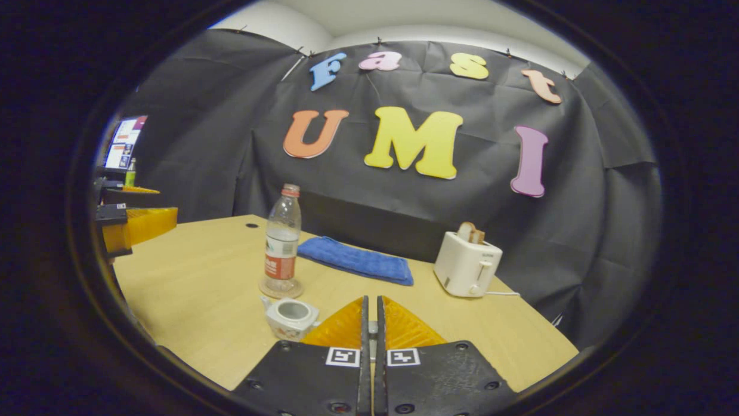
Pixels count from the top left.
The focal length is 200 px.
Operator: What's the distance to the spot at pixel (489, 265) from the camera position?
1) 39.1 centimetres
2) 19.3 centimetres
3) 9.6 centimetres
4) 78.9 centimetres
Robot: 1
Operator: From where this photo was taken, how far away is the bottle seen at (282, 245)?
1) 54.3 centimetres
2) 98.7 centimetres
3) 29.8 centimetres
Robot: 3
Operator: How far do you reckon the spot at pixel (293, 262) is from the spot at pixel (333, 166)?
1) 27.1 centimetres
2) 56.8 centimetres
Robot: 2
